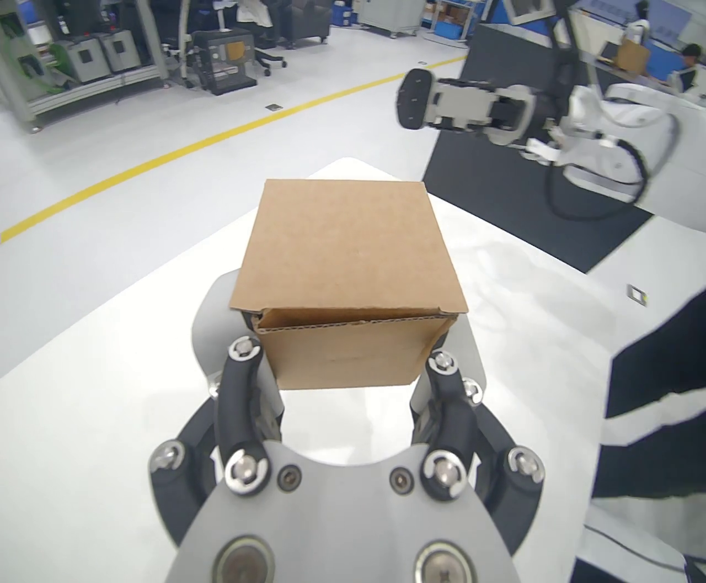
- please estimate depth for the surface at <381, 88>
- Depth: 280.3 centimeters.
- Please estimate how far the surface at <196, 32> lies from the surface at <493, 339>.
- About 311.4 centimeters, straight-line.
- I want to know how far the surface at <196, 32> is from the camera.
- It's 199.3 centimeters away.
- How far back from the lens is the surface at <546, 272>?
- Estimated at 44.4 centimeters.
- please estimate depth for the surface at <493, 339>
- 35.8 centimeters from the camera.
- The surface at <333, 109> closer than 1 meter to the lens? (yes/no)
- no
